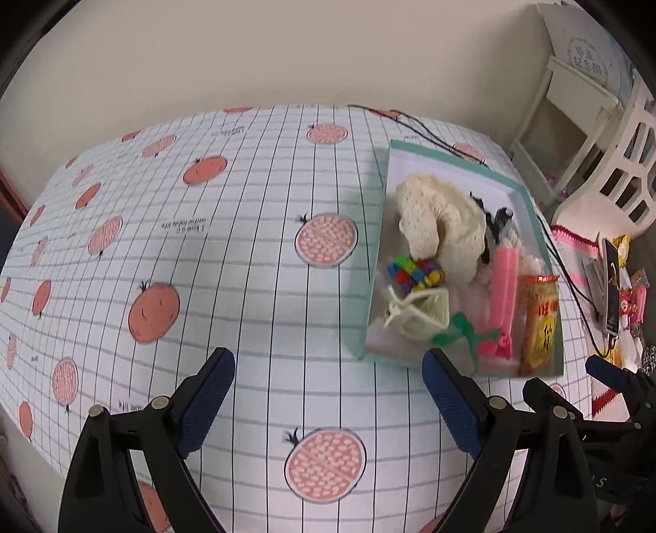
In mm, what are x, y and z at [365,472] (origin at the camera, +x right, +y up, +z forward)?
(32, -158, 164)

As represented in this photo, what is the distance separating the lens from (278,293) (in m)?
0.235

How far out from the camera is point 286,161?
325mm

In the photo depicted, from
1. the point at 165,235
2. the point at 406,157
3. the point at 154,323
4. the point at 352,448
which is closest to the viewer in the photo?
the point at 352,448

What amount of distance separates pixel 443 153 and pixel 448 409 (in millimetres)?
356

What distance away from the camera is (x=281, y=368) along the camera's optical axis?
0.668 feet

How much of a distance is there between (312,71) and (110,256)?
1.566 ft

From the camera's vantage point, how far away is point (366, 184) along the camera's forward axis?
30.7cm

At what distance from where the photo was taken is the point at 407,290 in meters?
0.219

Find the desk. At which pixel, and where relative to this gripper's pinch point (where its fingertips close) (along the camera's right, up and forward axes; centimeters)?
(246,287), offset (-7.8, 3.0, 10.6)

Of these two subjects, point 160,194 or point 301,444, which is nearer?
point 301,444

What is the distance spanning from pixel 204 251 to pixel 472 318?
11.54 inches

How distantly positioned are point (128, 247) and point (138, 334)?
12.8 cm

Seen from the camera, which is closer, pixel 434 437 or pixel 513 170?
pixel 434 437

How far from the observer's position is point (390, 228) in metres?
0.271

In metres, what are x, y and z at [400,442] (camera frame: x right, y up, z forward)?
(0.063, -0.136, 0.177)

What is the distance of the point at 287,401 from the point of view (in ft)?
0.627

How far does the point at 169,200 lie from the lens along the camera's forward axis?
290 millimetres
